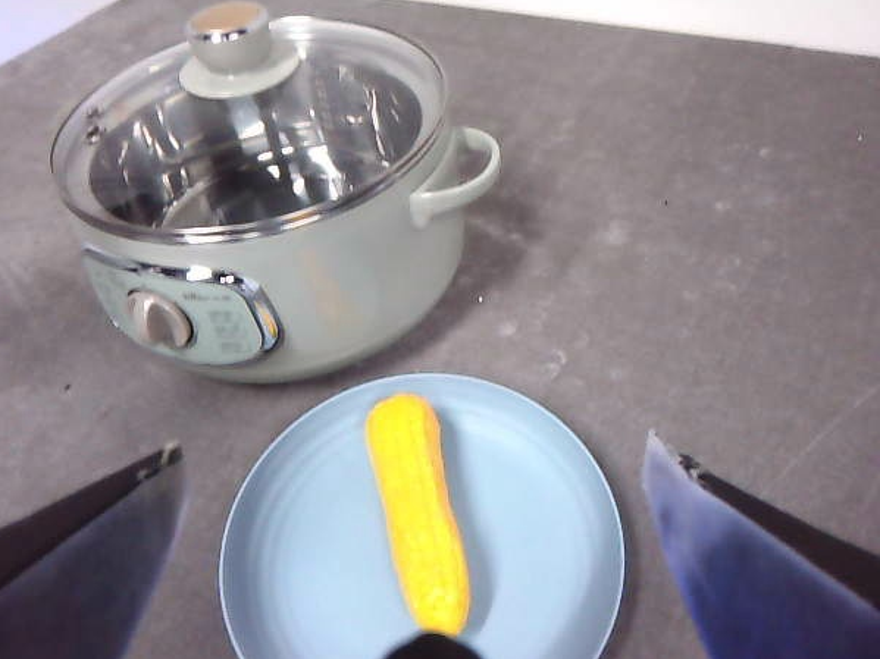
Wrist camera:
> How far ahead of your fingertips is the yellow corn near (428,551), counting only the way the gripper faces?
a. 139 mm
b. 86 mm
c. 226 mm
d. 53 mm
a
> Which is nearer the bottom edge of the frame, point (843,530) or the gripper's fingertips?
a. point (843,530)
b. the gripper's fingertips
a
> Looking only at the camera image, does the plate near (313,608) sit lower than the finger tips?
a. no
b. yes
b
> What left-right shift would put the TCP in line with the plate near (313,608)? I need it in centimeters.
left by 1.0 cm
